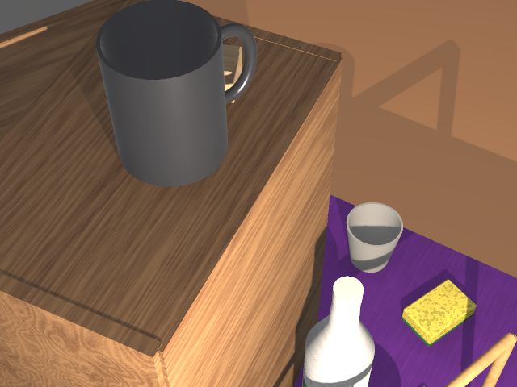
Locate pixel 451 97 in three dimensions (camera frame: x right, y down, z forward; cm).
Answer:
(55.0, -27.3, 225.9)

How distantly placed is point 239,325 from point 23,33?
332mm

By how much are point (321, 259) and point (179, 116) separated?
1.365ft

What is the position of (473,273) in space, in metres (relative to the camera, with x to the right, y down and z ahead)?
(0.313, 0.117, 1.150)

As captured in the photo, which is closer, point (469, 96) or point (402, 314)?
point (402, 314)

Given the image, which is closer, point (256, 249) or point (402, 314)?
point (256, 249)

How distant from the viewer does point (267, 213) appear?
0.640m

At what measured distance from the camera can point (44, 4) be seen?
7.250 feet

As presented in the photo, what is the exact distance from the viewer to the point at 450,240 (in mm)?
1935

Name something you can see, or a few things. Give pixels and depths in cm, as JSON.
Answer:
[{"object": "mug", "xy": [174, 108], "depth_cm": 54.5}, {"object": "sponge", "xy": [438, 312], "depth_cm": 107.8}]

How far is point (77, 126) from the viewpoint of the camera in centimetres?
64.9

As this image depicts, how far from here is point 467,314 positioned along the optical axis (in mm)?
1082

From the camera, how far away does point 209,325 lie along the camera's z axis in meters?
0.593

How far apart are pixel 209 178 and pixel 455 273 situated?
64.1 cm

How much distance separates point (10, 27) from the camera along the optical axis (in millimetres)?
2132

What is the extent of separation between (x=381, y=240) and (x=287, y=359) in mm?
304

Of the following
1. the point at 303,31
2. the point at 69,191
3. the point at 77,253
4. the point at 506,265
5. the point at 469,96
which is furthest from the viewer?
the point at 303,31

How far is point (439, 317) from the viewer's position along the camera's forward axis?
1073 mm
